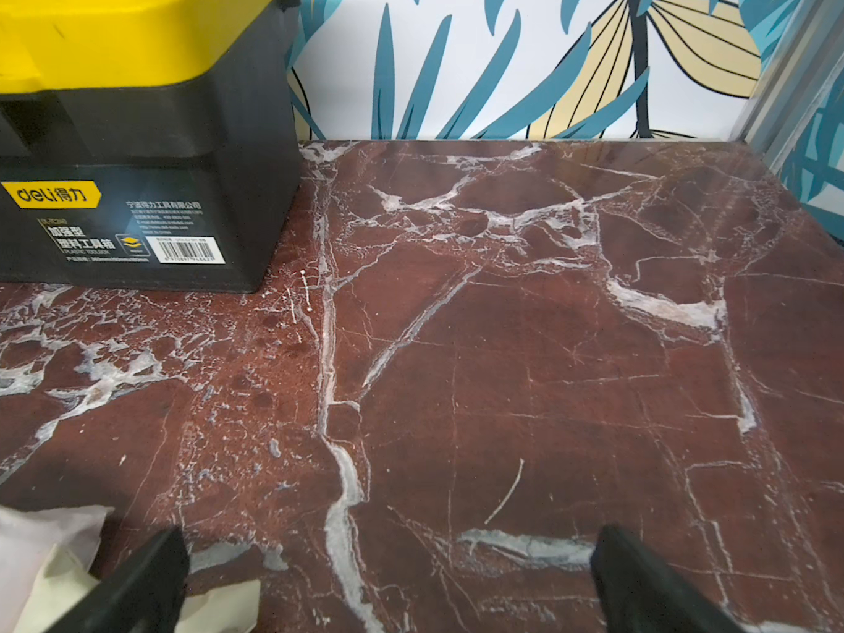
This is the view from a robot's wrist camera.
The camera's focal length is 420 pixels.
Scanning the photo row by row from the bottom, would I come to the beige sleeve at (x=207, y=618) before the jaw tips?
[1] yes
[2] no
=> [1] yes
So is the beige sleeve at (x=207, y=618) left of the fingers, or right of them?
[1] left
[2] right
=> [1] left
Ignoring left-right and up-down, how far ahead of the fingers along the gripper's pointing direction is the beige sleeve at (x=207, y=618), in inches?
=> 0.6 inches
